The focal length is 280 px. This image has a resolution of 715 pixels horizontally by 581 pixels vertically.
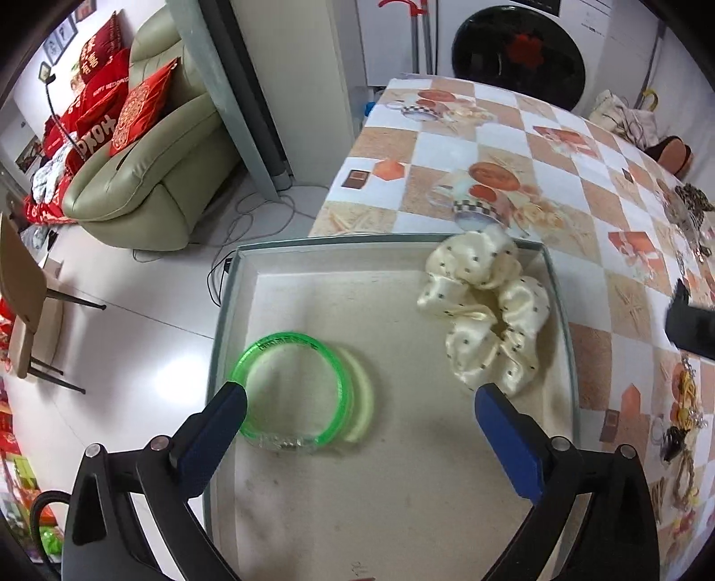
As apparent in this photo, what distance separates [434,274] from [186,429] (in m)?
0.149

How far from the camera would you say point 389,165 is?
0.785 ft

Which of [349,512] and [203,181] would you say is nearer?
[349,512]

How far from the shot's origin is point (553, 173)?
0.732 ft

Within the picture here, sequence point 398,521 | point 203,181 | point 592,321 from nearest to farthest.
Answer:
1. point 398,521
2. point 592,321
3. point 203,181

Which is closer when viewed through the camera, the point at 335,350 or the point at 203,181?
the point at 335,350

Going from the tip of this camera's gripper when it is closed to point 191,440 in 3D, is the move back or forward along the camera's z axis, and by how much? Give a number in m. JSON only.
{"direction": "back", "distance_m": 0.064}

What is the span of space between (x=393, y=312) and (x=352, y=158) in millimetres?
169

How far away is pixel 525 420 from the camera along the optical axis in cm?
7.8

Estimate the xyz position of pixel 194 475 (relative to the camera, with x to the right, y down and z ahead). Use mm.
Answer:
(-50, 52, 61)

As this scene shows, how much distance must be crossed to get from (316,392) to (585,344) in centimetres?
19.9

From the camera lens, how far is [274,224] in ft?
3.148

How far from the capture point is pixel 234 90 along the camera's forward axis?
54.9cm

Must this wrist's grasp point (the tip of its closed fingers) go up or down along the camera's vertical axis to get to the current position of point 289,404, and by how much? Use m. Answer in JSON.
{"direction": "down", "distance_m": 0.027}

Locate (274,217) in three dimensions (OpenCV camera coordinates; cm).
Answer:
(-32.9, -33.2, 97.3)

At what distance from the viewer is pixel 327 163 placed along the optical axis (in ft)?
2.969

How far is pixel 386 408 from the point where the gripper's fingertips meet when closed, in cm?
3.8

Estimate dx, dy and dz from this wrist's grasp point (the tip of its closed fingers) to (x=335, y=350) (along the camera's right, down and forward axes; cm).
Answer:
(-1.6, -0.6, 4.1)

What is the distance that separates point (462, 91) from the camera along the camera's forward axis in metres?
0.294

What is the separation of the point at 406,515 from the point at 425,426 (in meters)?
0.058

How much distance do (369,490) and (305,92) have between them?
91.0 cm

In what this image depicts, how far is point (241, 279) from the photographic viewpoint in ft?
0.574

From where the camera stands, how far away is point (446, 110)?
10.81 inches

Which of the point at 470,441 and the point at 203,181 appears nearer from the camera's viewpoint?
the point at 470,441

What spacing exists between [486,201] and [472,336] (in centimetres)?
13.7

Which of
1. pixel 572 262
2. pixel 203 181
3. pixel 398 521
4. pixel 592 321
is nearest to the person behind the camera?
pixel 398 521

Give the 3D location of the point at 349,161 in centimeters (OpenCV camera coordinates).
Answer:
(-1.1, -14.2, 24.6)
